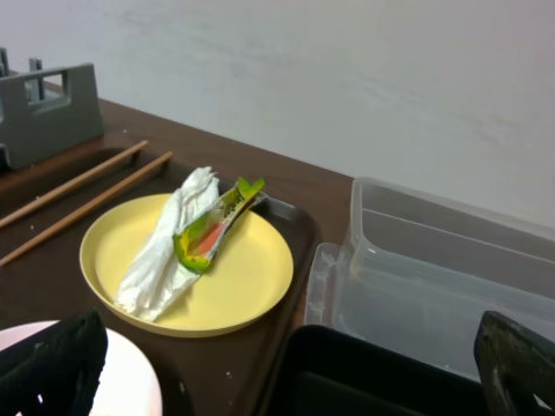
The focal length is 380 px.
Q: In terms of depth, which comes first from the camera: the spot at pixel (516, 110) or the spot at pixel (548, 253)?
A: the spot at pixel (548, 253)
Q: From this vantage point, how far off is the spot at pixel (61, 239) (cm)? Round it.
A: about 34 centimetres
Q: How far apart are the spot at pixel (548, 253) and the spot at pixel (411, 151) in real space, point to point (cm)? Round it.
A: about 25 centimetres
Q: Now find how far the spot at pixel (516, 110) is from the spot at pixel (61, 239). I need it in cm. Round it.
A: about 57 centimetres
Q: Camera distance of the spot at pixel (411, 151) (cm)? Round it.
A: about 57 centimetres
Q: What's the 3D distance the spot at pixel (498, 326) to the spot at pixel (7, 24) (cm)? Round it.
A: about 84 centimetres
Q: If I'm looking through this camera, how far away is the spot at pixel (379, 202) (cm)? Round it.
A: about 37 centimetres
Q: I want to know how far the spot at pixel (7, 24) is from the camera. I need it in cm. Round it.
A: about 65 centimetres
